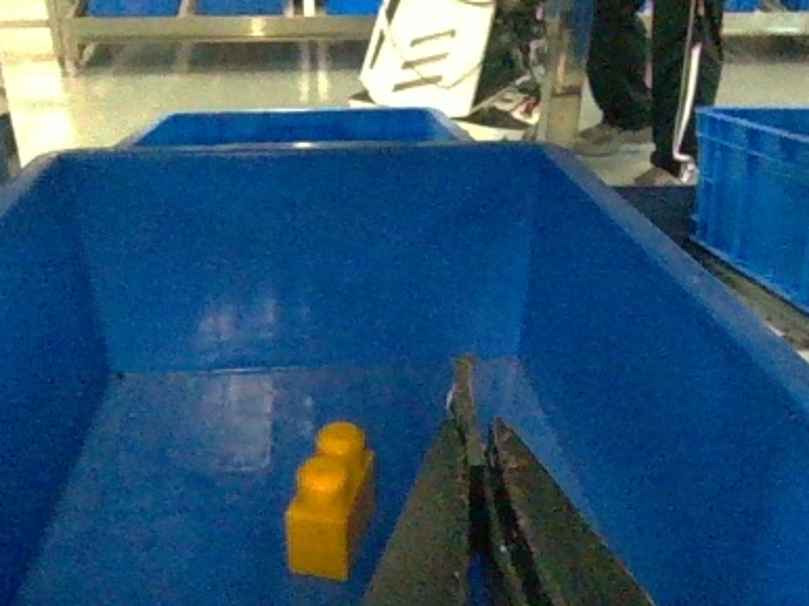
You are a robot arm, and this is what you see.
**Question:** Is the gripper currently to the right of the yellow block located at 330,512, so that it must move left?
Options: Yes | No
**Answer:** Yes

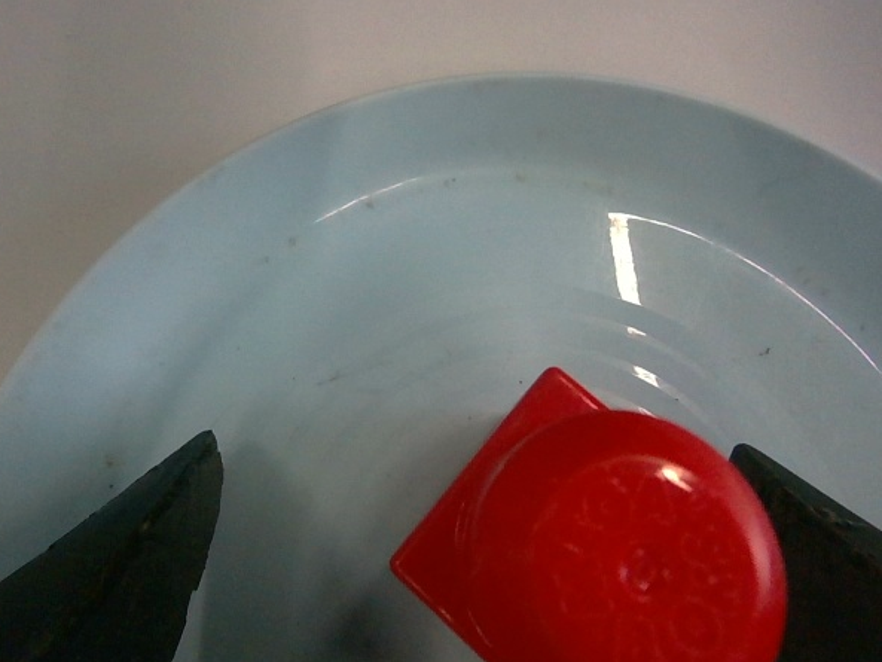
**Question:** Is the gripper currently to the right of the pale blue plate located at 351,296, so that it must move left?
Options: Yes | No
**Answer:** Yes

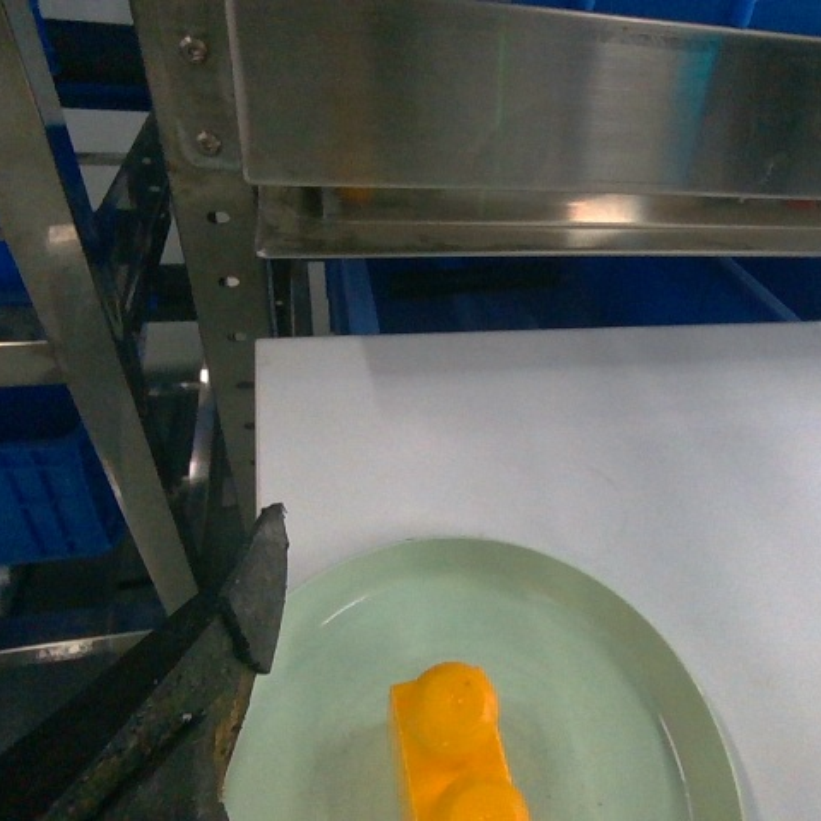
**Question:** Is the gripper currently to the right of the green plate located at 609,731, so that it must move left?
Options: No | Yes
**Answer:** No

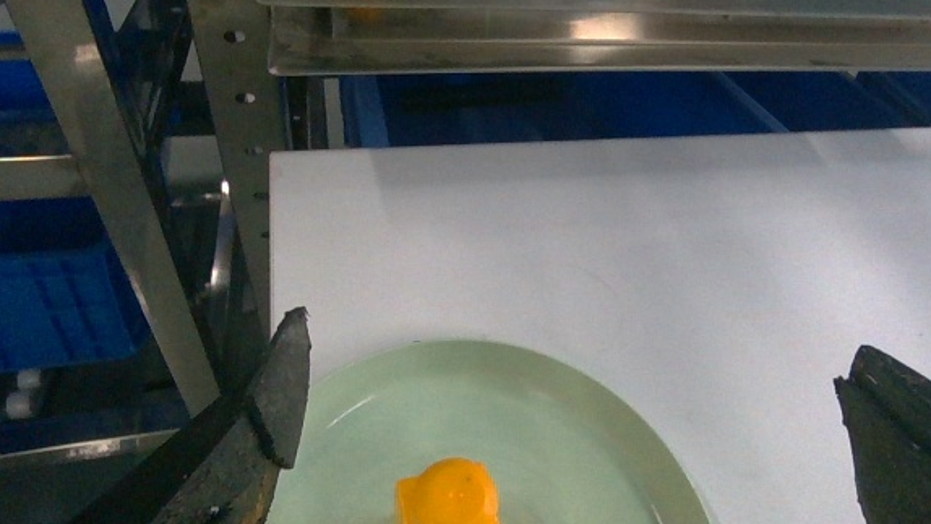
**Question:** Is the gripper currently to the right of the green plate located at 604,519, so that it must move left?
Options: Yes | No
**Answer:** No

